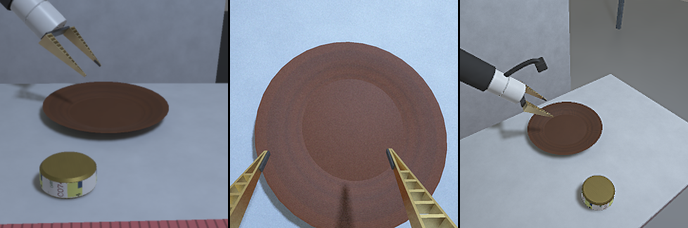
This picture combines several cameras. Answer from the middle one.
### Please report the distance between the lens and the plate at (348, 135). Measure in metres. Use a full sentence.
Along the camera's viewing axis, the plate at (348, 135) is 0.218 metres out.

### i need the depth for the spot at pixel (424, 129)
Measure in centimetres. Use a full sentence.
Seen from the camera, the spot at pixel (424, 129) lies at a depth of 23.0 centimetres.

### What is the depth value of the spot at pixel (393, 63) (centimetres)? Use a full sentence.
The camera is separated from the spot at pixel (393, 63) by 24.8 centimetres.

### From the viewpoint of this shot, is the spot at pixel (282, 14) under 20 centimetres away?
No.

